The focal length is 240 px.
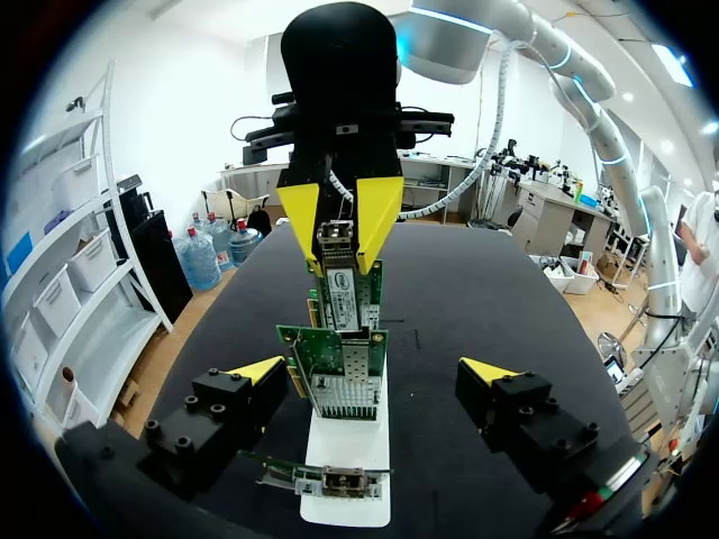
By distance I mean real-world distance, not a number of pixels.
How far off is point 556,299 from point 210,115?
304.6 centimetres

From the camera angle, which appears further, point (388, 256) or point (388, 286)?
point (388, 256)

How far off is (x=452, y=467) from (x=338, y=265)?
224mm

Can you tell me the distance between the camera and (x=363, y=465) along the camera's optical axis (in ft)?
0.552

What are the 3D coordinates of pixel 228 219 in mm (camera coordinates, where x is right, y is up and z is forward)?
(-1234, 478, 1747)

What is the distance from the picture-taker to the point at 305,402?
0.226 meters

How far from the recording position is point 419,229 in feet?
2.019

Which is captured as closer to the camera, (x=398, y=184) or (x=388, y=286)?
(x=398, y=184)

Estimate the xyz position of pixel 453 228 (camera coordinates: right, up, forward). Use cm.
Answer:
(23.5, 13.2, 63.8)

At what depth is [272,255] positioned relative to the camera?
0.488 meters

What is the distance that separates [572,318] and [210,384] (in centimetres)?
52.4

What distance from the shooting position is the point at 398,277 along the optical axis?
0.431 m

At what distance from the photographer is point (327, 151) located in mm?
138

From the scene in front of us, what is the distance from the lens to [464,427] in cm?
20.2

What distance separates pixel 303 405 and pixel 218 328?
0.192m

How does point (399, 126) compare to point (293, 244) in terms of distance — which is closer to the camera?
point (399, 126)

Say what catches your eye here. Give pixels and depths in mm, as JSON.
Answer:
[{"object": "cards", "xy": [335, 371], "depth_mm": 152}]

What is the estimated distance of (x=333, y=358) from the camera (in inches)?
5.71
